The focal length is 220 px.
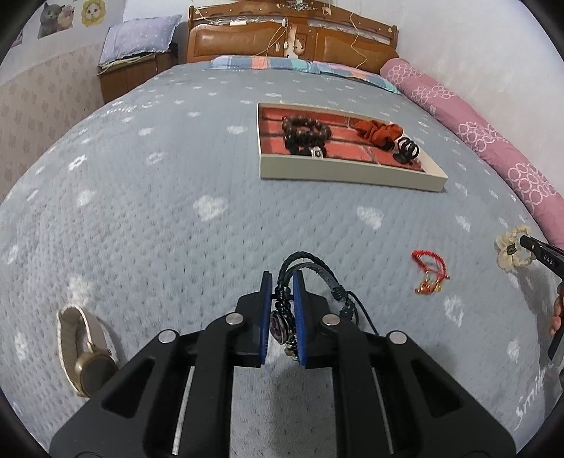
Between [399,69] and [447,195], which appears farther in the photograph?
[399,69]

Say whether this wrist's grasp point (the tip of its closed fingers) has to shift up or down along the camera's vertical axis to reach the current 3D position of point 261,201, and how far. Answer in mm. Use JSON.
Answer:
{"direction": "up", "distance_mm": 61}

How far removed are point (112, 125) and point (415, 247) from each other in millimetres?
687

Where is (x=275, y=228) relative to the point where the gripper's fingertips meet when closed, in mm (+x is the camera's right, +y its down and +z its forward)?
(-6, -31, 92)

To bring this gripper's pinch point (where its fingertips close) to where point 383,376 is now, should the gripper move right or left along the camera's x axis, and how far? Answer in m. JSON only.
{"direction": "right", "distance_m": 0.034}

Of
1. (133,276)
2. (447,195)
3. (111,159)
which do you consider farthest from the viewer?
(447,195)

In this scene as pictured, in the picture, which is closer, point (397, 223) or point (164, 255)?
point (164, 255)

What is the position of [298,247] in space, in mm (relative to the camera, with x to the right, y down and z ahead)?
(16, 22, 209)

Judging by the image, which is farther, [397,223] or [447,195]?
[447,195]

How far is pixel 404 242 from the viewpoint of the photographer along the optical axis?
0.748 feet

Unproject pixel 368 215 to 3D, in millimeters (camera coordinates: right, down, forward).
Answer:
(105, -11, 253)

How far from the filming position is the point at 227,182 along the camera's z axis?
10.48 inches

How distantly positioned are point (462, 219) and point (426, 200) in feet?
0.268

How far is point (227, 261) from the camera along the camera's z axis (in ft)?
0.627

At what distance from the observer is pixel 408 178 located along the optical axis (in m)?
0.295

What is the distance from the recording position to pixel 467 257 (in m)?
0.224

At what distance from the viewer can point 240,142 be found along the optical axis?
0.344 metres

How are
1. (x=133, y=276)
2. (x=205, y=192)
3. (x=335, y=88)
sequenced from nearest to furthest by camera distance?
(x=133, y=276) < (x=205, y=192) < (x=335, y=88)

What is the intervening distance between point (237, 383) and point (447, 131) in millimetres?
1139

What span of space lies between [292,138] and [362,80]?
1.276 m

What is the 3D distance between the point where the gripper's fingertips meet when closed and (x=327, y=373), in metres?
0.083

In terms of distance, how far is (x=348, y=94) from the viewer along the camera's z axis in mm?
785

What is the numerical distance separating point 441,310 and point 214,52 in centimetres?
190.3

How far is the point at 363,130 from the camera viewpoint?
39.6 cm

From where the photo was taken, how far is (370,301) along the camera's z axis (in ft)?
0.576

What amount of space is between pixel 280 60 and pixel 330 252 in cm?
136.9

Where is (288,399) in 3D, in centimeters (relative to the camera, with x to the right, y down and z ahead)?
(0.4, 12.3, 11.7)
